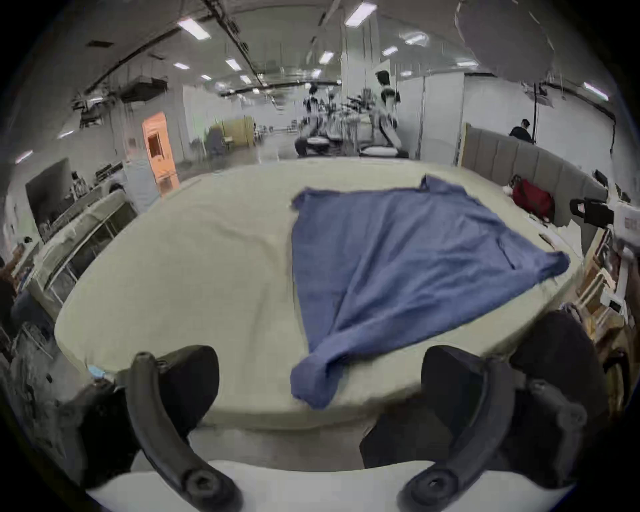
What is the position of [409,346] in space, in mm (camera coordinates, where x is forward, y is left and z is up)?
(181, -99, -101)

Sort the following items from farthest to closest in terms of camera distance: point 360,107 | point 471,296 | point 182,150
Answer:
point 182,150
point 360,107
point 471,296

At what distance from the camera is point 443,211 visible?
0.401 metres

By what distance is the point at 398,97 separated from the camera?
1838 mm

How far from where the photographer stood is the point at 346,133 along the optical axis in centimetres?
406.8

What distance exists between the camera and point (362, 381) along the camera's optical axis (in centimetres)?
15.6

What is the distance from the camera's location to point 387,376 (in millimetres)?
157

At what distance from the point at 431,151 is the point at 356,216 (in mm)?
3388

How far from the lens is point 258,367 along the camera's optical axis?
0.542 feet

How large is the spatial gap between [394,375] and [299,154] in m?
4.003

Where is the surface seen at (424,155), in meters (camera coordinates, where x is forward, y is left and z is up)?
(2.831, -1.915, 1.859)

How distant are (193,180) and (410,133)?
3.862m

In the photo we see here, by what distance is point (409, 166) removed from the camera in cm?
90.0

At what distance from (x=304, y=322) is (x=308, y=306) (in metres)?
0.022

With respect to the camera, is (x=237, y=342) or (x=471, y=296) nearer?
(x=237, y=342)

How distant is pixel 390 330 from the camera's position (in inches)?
7.28

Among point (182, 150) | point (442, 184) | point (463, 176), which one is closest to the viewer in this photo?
point (442, 184)

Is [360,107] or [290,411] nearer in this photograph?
[290,411]

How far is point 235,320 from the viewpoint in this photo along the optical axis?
0.681 feet

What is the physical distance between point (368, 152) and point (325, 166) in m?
1.970

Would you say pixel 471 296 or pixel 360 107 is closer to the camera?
pixel 471 296

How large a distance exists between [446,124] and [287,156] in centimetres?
328.7

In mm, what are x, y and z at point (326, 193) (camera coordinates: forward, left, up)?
(479, -16, 165)
